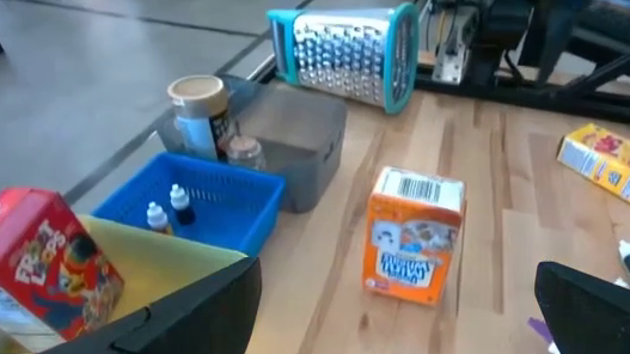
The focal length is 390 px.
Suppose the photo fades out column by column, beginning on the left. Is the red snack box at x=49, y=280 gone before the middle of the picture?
Yes.

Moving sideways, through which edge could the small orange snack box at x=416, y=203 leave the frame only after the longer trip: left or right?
Left.

